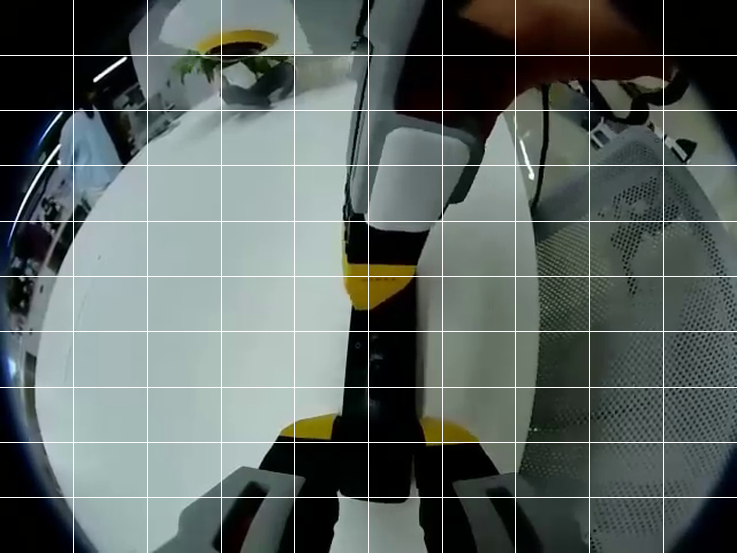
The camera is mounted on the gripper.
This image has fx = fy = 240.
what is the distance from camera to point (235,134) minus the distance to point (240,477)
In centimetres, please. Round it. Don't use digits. Twenty-four centimetres
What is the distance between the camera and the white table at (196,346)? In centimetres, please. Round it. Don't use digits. Fourteen centimetres
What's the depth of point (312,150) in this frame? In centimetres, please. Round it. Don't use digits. Twenty-four centimetres
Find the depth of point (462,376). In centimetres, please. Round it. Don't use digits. Thirteen centimetres
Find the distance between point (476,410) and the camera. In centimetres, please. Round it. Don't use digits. Twelve centimetres
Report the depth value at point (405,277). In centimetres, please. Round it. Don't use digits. Nine centimetres
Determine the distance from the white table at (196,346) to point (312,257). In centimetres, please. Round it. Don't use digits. Eleven centimetres
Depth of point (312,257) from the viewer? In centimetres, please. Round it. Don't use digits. Seventeen centimetres
